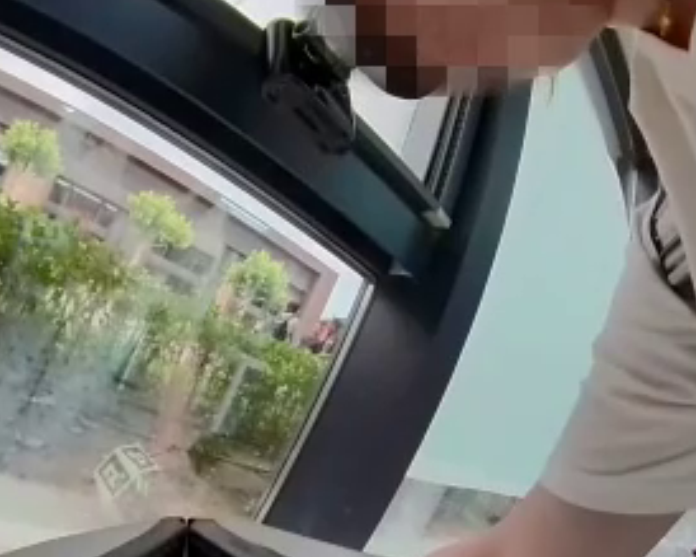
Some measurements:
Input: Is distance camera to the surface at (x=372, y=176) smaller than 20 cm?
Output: Nope
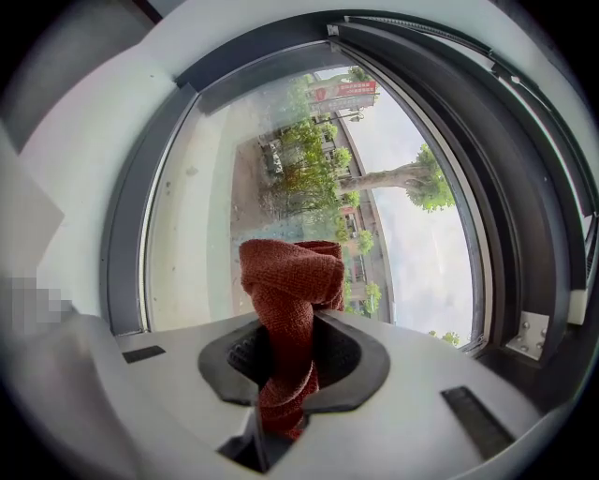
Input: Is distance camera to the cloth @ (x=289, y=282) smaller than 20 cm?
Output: Yep
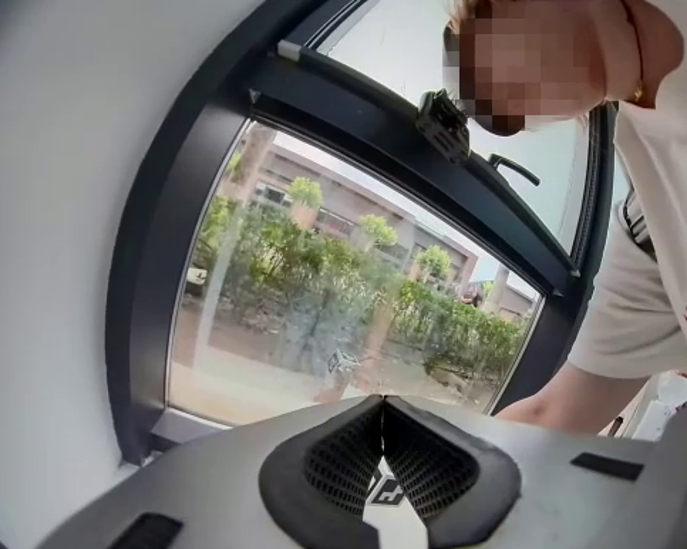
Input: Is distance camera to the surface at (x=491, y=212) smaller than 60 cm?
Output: Yep
